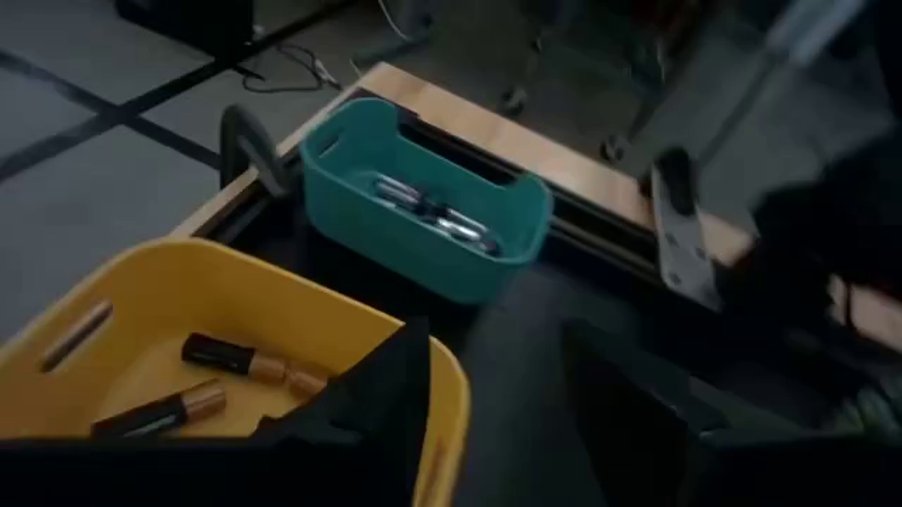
(1) How far forward is the teal tray at pixel x=408, y=247, measured from the fingertips along where the gripper points? Reply in plain English.
Solution: About 16.0 centimeters.
(2) gripper pushed 20 centimeters where it points... still short of the yellow tray at pixel x=198, y=254?
Solution: nope
(3) Estimate the left/right move needed to align the gripper with the teal tray at pixel x=408, y=247. Reply in plain English.
Solution: 3.8 centimeters left or so.
(4) how far left-right is the yellow tray at pixel x=198, y=254 relative to the hand
Reply in plain English.
Solution: It comes to 12.4 centimeters left.
